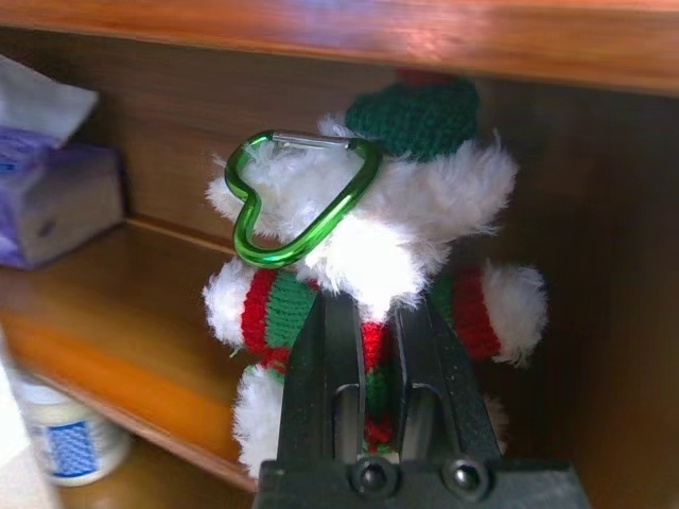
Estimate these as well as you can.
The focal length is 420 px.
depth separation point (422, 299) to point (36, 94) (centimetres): 24
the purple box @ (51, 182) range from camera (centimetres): 32
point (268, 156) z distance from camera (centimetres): 11
